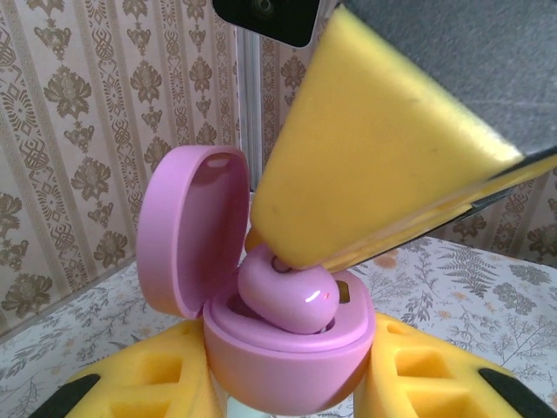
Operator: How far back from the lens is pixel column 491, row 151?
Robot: Its depth is about 44 millimetres.
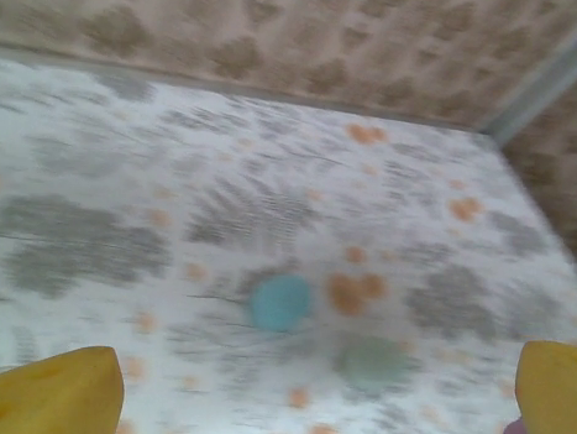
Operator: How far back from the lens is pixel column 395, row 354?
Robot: Its depth is about 468 millimetres.
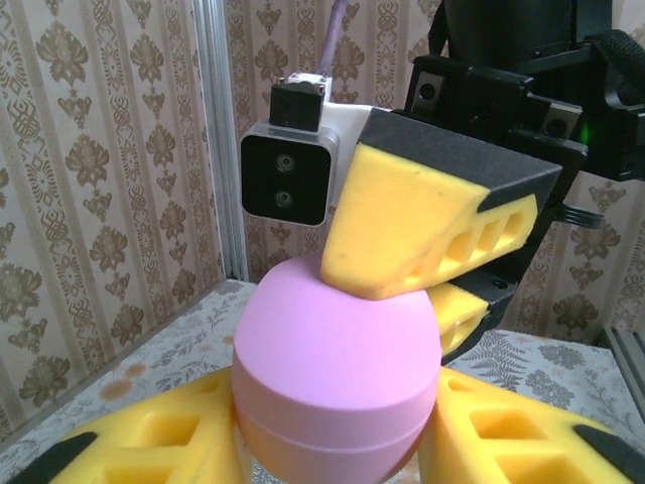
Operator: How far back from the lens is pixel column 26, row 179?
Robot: Its depth is about 477 millimetres.
